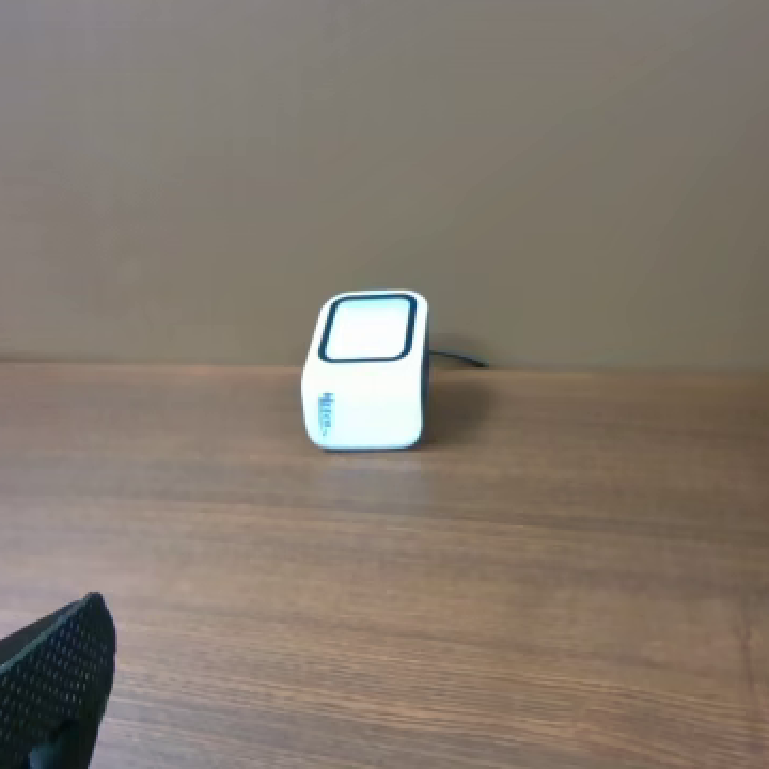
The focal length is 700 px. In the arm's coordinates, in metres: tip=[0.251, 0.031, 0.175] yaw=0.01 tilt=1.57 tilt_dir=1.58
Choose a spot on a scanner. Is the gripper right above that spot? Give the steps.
Scanner: at (366, 374)
Spot straight below the gripper: below the image
Gap right in the image ≈ -0.071 m
Gap up in the image ≈ 0.391 m
Image right, in the arm's axes = (cos(yaw), sin(yaw)) = (cos(0.01), sin(0.01)) = (1.000, 0.010)
Image up, in the arm's axes = (-sin(yaw), cos(yaw)) = (-0.010, 1.000)
Move = gap right × image right + gap up × image up = -0.071 × (1.000, 0.010) + 0.391 × (-0.010, 1.000) = (-0.075, 0.390) m
New position = tip + move = (0.251, 0.031) + (-0.075, 0.390) = (0.176, 0.421) m
Distance to move = √((-0.075)² + 0.390²) = 0.397 m
Lined up (within 0.02 m)? 0.397 ≥ 0.02, so no
